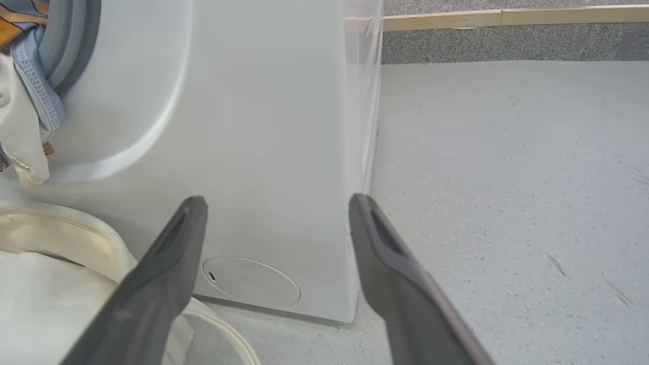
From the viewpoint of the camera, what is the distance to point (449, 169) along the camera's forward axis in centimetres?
62.5

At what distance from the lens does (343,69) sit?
7.45 inches

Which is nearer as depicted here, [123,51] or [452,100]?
[123,51]

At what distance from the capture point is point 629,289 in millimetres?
469

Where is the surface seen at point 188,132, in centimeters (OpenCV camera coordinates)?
(-9.3, -3.4, 23.5)

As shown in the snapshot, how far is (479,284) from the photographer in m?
0.48

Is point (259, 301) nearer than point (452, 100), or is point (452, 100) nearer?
point (259, 301)

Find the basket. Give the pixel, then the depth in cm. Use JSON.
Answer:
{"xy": [31, 214], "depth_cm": 34.7}

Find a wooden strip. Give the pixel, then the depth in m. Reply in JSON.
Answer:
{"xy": [543, 16], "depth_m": 0.751}

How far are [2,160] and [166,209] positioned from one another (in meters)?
0.14

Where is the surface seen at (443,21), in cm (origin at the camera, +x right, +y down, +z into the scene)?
(25.0, -34.1, 76.8)

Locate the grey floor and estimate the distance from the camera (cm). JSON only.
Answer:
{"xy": [543, 184], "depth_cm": 59.3}

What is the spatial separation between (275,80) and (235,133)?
5.2 cm

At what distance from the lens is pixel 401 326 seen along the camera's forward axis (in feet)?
0.24

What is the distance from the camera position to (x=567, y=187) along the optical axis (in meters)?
0.59

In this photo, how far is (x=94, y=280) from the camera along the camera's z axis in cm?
38.1

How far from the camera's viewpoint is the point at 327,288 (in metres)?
0.36

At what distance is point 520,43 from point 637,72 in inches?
9.09

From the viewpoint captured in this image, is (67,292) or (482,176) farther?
(482,176)

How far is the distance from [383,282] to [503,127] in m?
0.70

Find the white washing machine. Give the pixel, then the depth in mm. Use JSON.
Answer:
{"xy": [251, 74], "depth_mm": 194}
